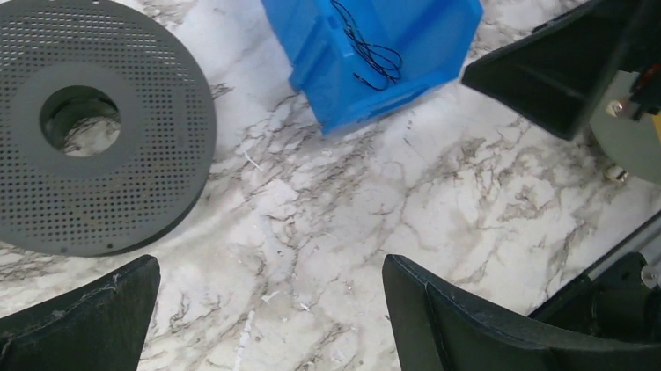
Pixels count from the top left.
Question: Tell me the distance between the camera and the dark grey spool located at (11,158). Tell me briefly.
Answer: I'd say 263 millimeters.

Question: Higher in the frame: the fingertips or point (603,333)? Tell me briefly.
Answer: The fingertips are higher in the frame.

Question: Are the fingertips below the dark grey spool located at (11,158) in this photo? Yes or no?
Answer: Yes.

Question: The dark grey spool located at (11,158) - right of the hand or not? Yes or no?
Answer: No

